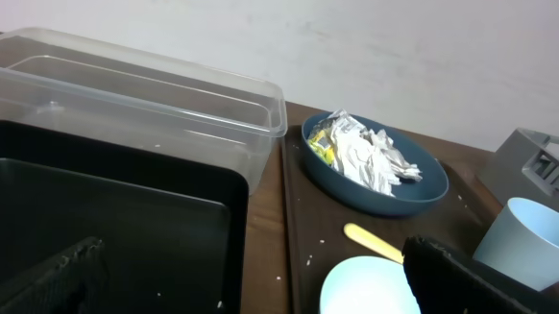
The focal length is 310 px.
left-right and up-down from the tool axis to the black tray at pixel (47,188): 20 cm left; 10 cm down
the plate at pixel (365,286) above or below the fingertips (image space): below
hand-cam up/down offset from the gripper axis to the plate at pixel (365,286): 15 cm down
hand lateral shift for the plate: 9 cm right
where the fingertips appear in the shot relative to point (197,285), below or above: above
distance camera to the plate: 26 cm
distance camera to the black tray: 30 cm
